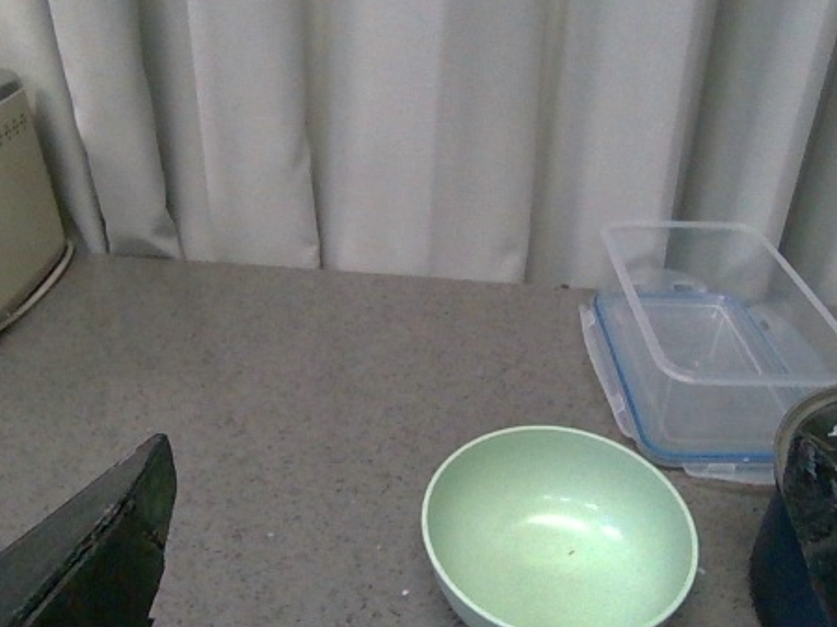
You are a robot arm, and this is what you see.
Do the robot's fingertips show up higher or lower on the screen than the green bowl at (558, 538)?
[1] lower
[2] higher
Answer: [2] higher
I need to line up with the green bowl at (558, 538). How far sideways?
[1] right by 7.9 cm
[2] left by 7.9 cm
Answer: [1] right by 7.9 cm
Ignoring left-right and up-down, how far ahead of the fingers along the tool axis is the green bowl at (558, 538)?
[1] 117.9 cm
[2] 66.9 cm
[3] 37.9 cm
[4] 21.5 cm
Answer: [4] 21.5 cm
